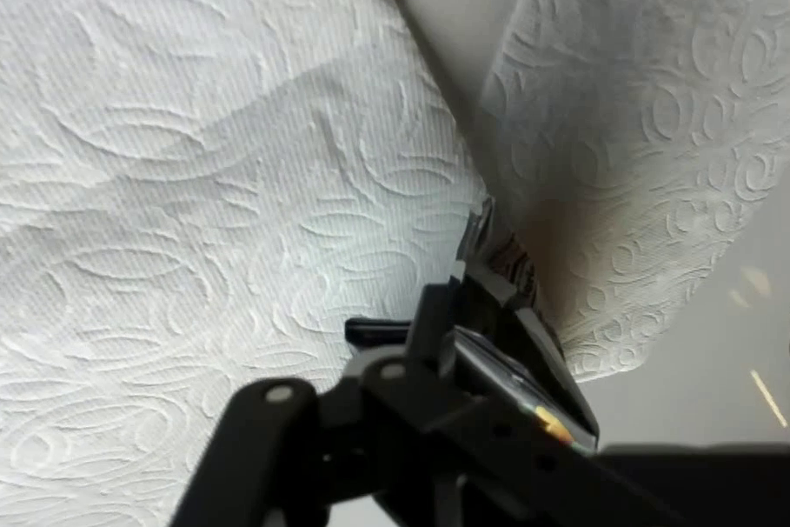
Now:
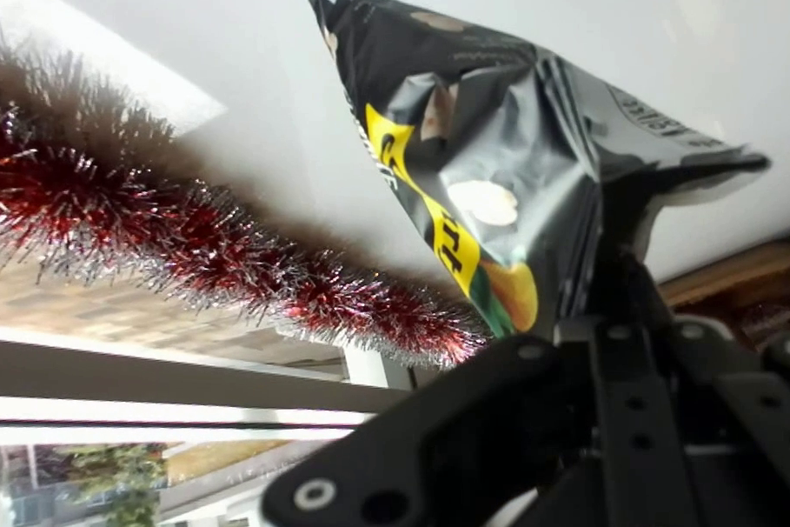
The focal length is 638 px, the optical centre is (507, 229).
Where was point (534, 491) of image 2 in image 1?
on the gripper
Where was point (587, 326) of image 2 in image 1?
on the gripper
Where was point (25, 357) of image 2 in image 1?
out of view
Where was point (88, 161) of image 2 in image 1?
out of view
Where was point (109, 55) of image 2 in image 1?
out of view
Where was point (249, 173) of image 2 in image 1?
out of view
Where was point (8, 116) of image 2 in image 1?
out of view
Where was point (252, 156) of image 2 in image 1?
out of view
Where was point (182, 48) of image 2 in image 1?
out of view
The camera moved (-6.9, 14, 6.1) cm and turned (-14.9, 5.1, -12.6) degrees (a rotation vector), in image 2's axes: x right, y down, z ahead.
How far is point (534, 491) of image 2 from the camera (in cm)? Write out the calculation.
Same point in image 1: it moves with the camera, so can't triangulate
Depth ≈ 11.8 cm
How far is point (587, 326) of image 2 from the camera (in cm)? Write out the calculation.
Same point in image 1: it moves with the camera, so can't triangulate
Depth ≈ 13.6 cm
